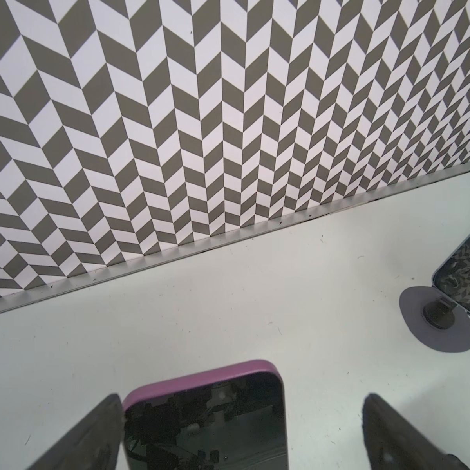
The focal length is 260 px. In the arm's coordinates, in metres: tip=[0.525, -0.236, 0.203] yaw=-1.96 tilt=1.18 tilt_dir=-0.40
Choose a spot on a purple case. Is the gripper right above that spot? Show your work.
Purple case: at (205, 419)
Where the gripper would land: (234, 430)
Gap right in the picture ≈ -0.013 m
Gap up in the picture ≈ 0.003 m
Picture right, in the arm's axes = (cos(yaw), sin(yaw)) = (cos(-1.96), sin(-1.96)) = (-0.379, -0.925)
Picture up, in the arm's axes = (-sin(yaw), cos(yaw)) = (0.925, -0.379)
Move = gap right · picture right + gap up · picture up = -0.013 · (-0.379, -0.925) + 0.003 · (0.925, -0.379) = (0.008, 0.011) m
Target = tip + move = (0.525, -0.236) + (0.008, 0.011) = (0.533, -0.225) m
Distance to move = √(0.008² + 0.011²) = 0.014 m
Lined up (within 0.02 m)? 0.014 < 0.02, so yes
